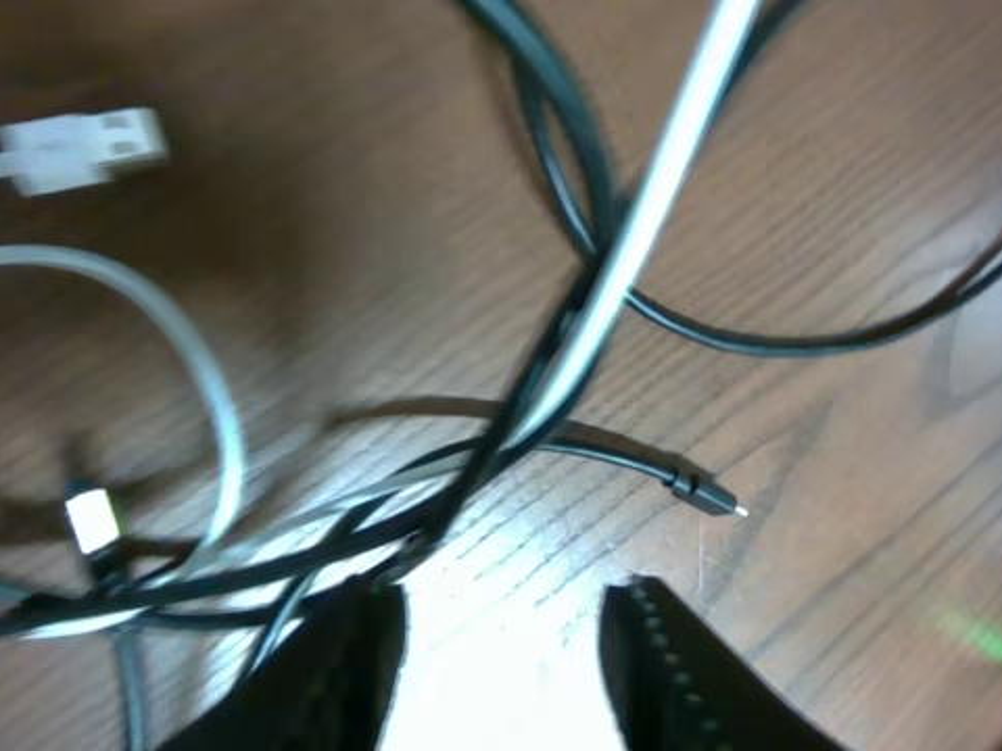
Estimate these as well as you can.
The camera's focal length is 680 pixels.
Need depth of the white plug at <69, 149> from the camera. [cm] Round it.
about 14 centimeters
